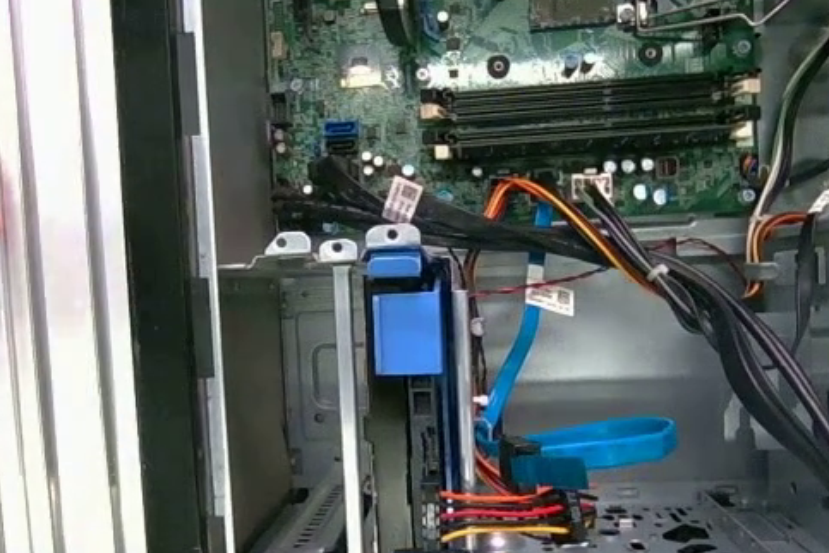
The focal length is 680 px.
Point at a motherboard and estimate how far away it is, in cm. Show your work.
Location: (462, 43)
Edge pixels: (268, 57), (757, 57)
Size in the image = 757 − 268 = 489 px
Physical size ≈ 24.7 cm
Distance from the camera = focal length × physical size / size in the image = 680 × 24.7 / 489 = 34.3 cm
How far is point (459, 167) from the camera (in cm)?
35.1
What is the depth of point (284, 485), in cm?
35.6
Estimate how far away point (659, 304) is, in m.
0.361
